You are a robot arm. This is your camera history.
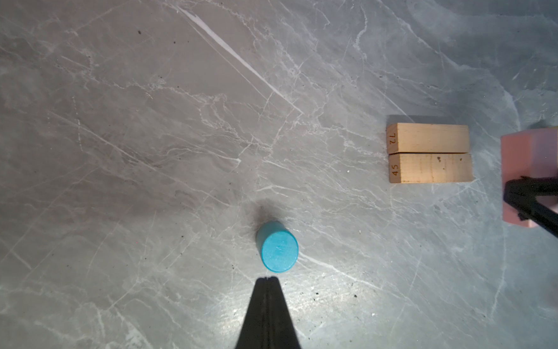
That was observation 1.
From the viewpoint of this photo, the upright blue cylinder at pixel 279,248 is 15.5cm away.
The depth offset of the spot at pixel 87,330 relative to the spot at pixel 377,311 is -4.7cm.
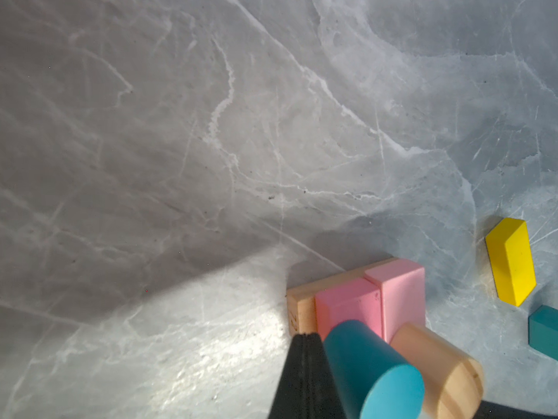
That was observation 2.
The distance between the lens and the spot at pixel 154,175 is 11.1cm.
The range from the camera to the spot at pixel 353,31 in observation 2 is 13.2cm.
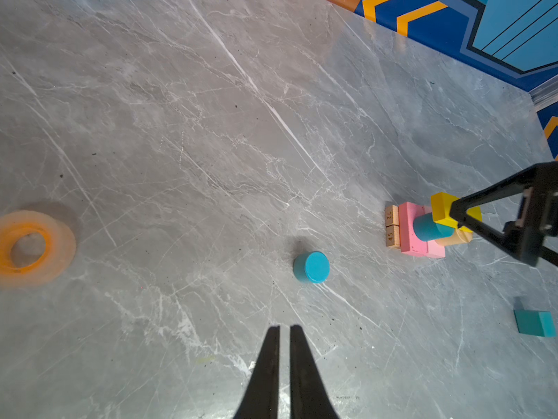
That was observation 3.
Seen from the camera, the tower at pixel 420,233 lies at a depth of 27.7cm.
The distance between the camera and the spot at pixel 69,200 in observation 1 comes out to 15.5cm.
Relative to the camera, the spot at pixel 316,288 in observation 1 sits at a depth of 19.1cm.
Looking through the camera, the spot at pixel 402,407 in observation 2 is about 9.1cm away.
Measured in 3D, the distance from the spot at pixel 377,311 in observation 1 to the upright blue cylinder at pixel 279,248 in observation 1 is 12.1cm.
